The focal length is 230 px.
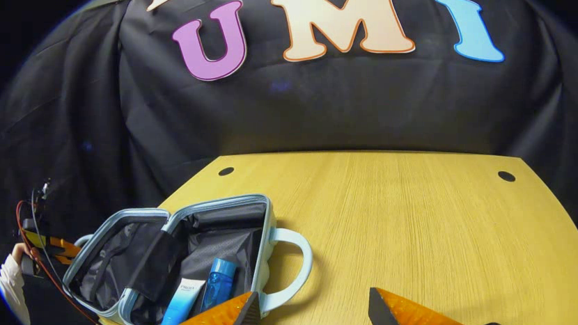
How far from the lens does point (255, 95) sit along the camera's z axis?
71.2 cm

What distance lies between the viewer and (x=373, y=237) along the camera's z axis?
356 millimetres

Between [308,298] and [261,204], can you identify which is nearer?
[308,298]

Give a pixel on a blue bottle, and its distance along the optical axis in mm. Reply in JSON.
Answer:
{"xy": [218, 281], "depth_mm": 282}

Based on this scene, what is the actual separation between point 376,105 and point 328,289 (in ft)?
1.848

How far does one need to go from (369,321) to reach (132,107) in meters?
1.263

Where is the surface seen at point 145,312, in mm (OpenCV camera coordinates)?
(-247, 251, 227)

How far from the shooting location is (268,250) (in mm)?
320

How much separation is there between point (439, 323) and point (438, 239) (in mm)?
311

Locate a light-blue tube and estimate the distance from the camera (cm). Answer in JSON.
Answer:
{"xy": [179, 302], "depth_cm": 26.1}

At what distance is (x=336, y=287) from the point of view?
27.7 cm

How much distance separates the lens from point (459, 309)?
171 millimetres

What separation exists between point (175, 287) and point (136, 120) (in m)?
0.981

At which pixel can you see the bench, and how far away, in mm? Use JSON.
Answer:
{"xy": [423, 222], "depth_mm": 357}

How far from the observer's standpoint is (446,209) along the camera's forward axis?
36.8 centimetres

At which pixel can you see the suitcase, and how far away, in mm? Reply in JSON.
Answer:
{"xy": [172, 257], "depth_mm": 357}

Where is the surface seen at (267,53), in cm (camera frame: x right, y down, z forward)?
(-7.6, -39.2, 63.1)

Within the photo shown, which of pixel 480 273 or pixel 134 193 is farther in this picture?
pixel 134 193

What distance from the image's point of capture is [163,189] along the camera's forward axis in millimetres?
1112

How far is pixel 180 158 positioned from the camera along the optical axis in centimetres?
95.4
